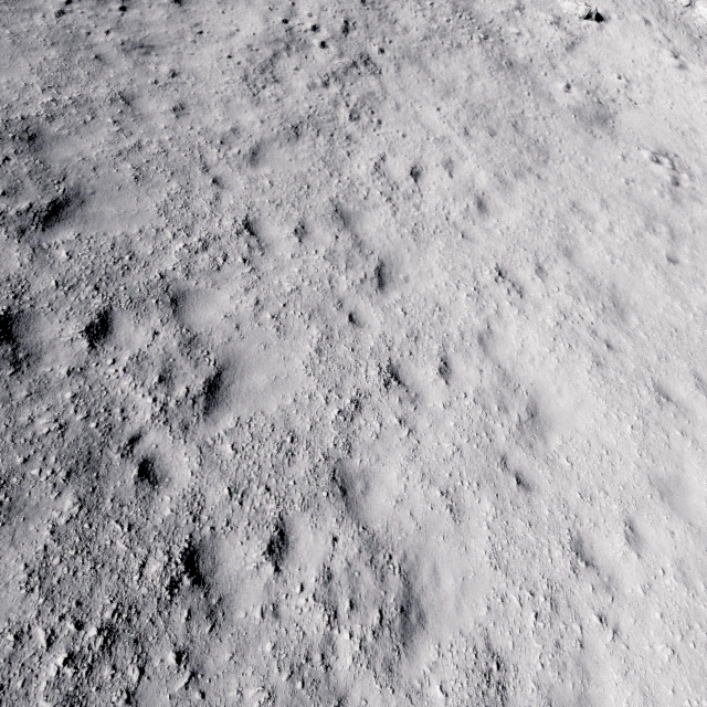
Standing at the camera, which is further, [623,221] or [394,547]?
[623,221]

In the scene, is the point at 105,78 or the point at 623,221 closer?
the point at 105,78

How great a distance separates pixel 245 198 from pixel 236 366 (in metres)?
3.89

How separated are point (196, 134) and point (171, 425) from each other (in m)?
6.62

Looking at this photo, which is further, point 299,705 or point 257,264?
point 257,264

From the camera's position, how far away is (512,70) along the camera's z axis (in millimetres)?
13984

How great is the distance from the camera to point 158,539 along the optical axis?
437cm

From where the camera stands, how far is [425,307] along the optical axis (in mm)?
7434

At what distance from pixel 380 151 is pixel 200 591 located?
1025cm

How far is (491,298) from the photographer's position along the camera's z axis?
803cm

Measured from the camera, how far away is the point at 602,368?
25.0 feet

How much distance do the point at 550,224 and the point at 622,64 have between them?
13.8 m

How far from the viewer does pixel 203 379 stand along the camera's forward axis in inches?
215

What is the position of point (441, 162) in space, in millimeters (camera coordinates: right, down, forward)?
(2508, -5441, 10094)

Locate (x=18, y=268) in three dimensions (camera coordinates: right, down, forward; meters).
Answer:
(-5.02, -1.27, 5.30)

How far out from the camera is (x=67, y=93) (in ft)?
23.4

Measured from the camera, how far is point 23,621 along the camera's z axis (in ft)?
12.0

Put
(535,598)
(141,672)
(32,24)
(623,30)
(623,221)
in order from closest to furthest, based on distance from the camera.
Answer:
1. (141,672)
2. (535,598)
3. (32,24)
4. (623,221)
5. (623,30)

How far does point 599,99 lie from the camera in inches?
553

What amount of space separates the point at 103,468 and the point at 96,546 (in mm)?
892

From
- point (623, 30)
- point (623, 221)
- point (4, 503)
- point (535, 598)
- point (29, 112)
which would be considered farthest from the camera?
point (623, 30)

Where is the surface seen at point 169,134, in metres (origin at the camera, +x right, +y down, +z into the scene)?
(-3.95, -4.71, 7.59)

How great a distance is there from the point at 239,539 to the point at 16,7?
11941 millimetres
